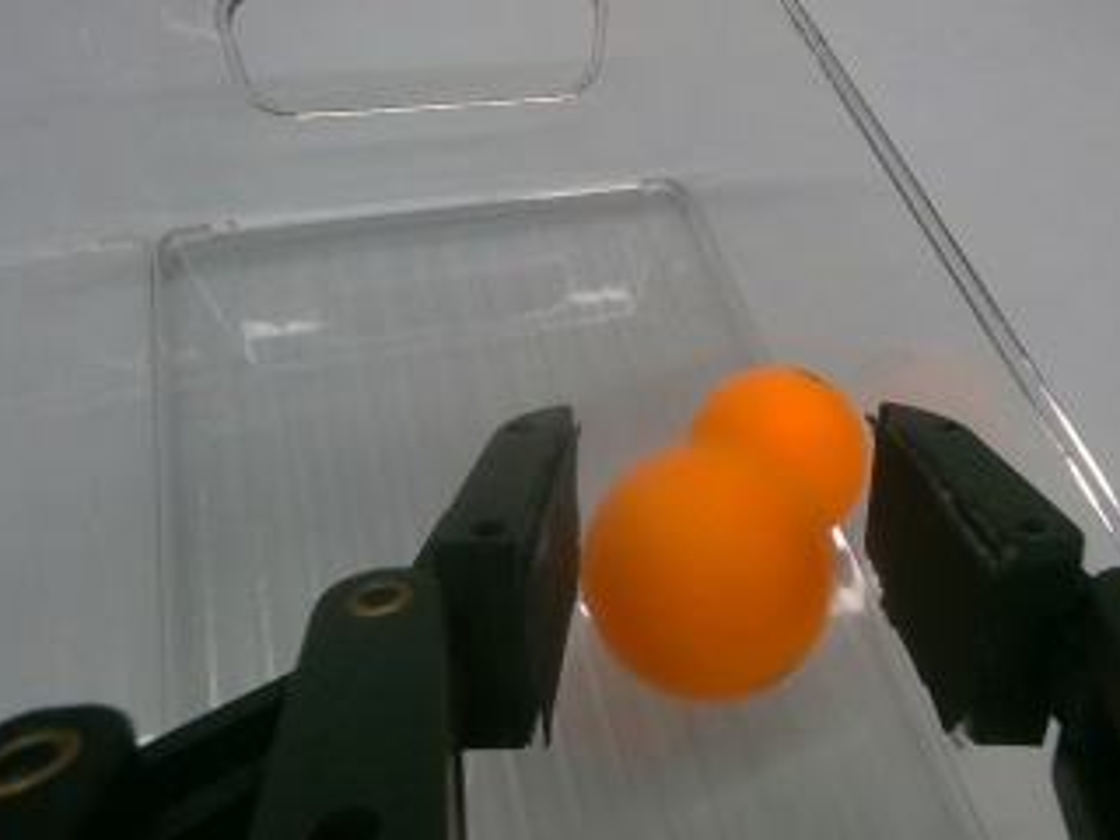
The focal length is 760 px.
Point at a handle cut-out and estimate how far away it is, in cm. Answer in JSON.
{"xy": [407, 61], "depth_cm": 25.1}
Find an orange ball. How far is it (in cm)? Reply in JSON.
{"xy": [705, 568], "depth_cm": 8.5}
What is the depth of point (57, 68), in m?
0.223
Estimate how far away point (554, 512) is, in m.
0.085
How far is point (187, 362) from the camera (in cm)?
18.6
